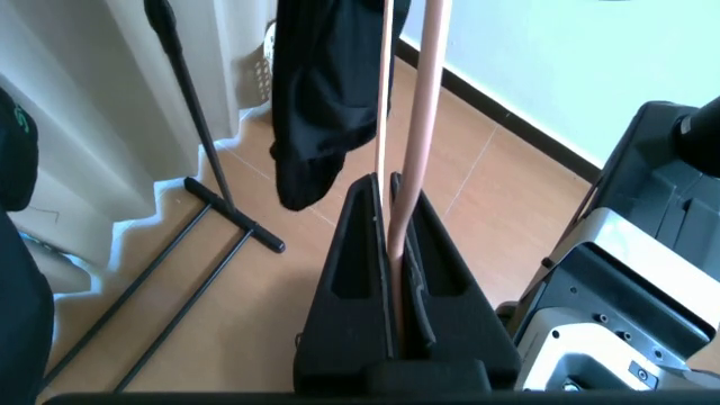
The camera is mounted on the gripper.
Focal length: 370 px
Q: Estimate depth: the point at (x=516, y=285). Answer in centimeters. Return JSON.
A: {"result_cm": 127.9}
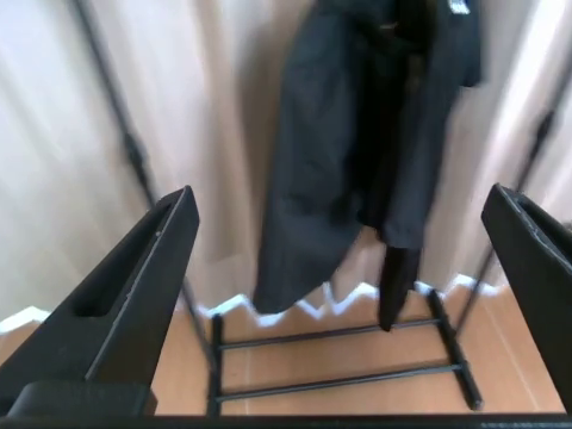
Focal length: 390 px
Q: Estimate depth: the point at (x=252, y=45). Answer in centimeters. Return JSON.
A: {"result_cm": 72.0}
